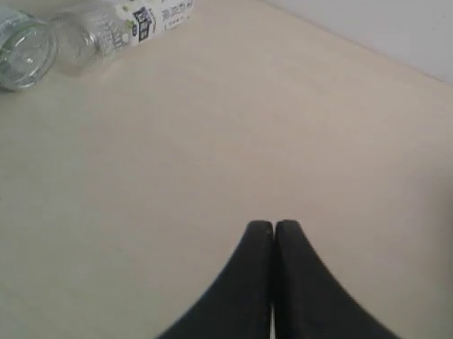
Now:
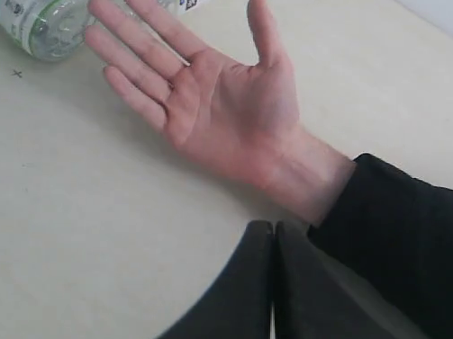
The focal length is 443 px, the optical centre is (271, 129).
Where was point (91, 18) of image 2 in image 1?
[53, 49]
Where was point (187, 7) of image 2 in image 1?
[140, 39]
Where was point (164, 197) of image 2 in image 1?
[132, 199]
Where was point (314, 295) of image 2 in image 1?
on the gripper
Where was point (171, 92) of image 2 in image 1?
moved
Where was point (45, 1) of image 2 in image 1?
[8, 33]
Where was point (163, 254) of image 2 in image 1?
[135, 248]
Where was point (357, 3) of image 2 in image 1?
[293, 32]
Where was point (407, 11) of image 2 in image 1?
[339, 36]
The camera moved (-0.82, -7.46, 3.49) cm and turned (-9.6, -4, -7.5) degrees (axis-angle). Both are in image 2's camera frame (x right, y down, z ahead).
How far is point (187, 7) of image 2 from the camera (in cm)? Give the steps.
Same point in image 1: (140, 39)
Lens distortion: small
With the camera's turn undone = (140, 39) rotated by (9.6, 4, 7.5) degrees = (185, -55)
Shift in y = -55 − 7 = -62 px
Pixels from centre = -55 − 129 = -184 px
Depth = (focal length × move down − pixels from centre × move ahead) ÷ shift = (443 × (-7.46) − (-184) × 3.49) ÷ (-62) = (-3304.78 − (-642.16)) ÷ (-62) = -2662.62 ÷ (-62) = 42.9 cm
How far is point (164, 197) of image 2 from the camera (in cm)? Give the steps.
Same point in image 1: (132, 199)
Lens distortion: small
With the camera's turn undone = (132, 199) rotated by (9.6, 4, 7.5) degrees = (163, 108)
Shift in y = 108 − 197 = -89 px
Pixels from centre = 108 − 129 = -21 px
Depth = (focal length × move down − pixels from centre × move ahead) ÷ shift = (443 × (-7.46) − (-21) × 3.49) ÷ (-89) = (-3304.78 − (-73.29)) ÷ (-89) = -3231.49 ÷ (-89) = 36.3 cm
